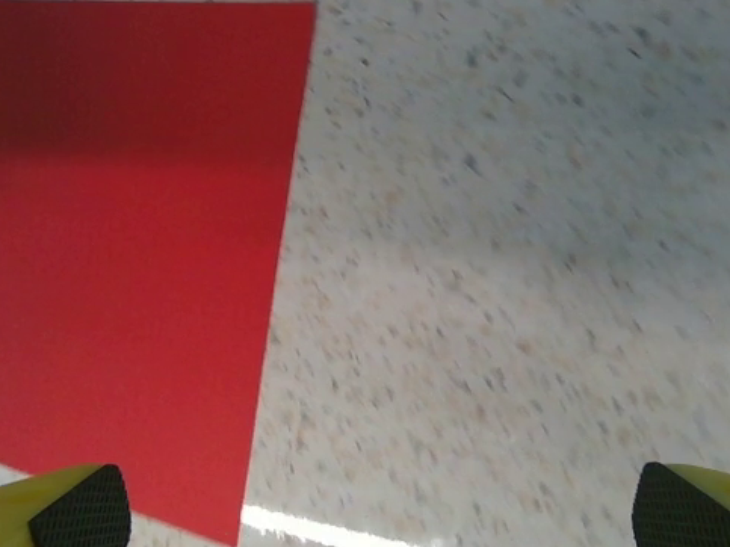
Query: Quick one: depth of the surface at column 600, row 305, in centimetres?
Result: around 16.8 centimetres
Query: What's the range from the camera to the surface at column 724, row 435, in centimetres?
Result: around 15.8 centimetres
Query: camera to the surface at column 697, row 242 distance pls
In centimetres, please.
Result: around 16.0 centimetres
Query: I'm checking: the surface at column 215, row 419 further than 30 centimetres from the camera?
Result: no
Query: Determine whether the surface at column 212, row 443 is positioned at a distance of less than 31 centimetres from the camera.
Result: yes
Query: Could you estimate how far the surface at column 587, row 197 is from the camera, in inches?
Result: around 6.7 inches
